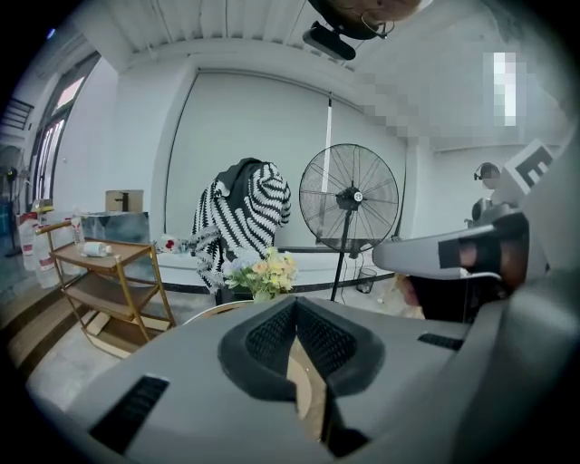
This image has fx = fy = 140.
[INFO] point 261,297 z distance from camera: 35 centimetres
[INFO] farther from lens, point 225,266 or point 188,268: point 188,268
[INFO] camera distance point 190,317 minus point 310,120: -50 centimetres
